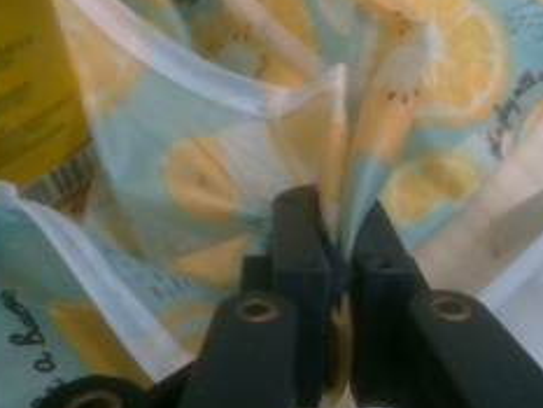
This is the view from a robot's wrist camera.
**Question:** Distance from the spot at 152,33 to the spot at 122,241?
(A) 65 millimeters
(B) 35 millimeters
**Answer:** (A) 65 millimeters

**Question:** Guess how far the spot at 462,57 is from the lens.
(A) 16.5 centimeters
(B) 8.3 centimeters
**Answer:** (A) 16.5 centimeters

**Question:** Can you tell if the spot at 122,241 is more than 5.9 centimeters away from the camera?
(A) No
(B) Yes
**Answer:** (B) Yes

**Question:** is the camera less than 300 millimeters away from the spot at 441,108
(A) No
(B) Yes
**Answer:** (B) Yes

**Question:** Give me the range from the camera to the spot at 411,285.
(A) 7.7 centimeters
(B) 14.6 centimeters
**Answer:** (A) 7.7 centimeters

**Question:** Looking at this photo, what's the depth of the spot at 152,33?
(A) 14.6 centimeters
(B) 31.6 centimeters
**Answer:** (A) 14.6 centimeters

